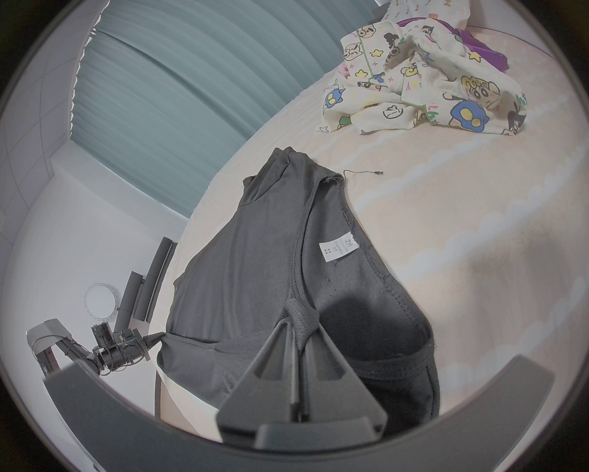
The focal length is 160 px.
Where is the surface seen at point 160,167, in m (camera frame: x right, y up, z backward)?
(-1.676, 0.863, -1.534)

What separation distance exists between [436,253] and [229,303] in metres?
0.24

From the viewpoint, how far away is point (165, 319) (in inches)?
17.92

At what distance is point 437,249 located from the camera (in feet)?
0.28

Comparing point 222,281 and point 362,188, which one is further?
point 222,281

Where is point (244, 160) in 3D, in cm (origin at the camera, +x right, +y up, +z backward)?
(-23.2, 34.8, -67.8)

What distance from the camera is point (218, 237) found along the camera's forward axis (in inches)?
14.50

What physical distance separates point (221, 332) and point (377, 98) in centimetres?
38.4

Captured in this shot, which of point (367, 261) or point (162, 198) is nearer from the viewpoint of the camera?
point (367, 261)

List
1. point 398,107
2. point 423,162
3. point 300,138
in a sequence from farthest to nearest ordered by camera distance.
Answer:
1. point 300,138
2. point 398,107
3. point 423,162

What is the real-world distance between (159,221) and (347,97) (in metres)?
2.71

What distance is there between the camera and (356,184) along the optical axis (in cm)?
16.1

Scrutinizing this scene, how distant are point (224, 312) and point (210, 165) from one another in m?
1.89

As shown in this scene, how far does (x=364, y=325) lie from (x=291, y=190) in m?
0.20

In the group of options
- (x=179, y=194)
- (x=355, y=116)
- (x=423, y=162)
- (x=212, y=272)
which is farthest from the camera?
(x=179, y=194)

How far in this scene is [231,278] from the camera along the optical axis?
238 millimetres

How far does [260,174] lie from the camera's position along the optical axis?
0.34 m

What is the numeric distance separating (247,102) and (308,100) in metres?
0.90

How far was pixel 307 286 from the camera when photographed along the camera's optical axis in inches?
5.49

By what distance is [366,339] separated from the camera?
89mm

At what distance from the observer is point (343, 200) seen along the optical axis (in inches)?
6.19

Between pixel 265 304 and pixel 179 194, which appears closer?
pixel 265 304

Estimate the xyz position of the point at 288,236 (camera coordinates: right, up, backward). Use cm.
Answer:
(-0.6, -0.1, -19.0)
